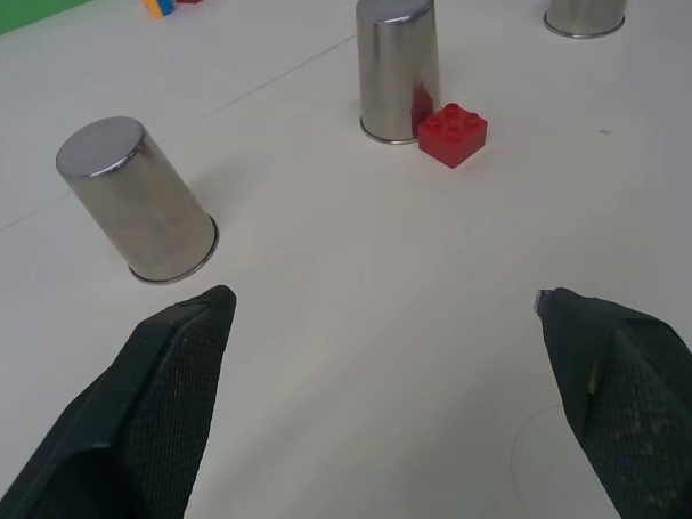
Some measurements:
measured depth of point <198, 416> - 7.9cm
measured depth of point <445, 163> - 28.9cm
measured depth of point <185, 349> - 7.4cm
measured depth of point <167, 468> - 6.6cm
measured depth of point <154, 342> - 7.0cm
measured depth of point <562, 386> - 9.1cm
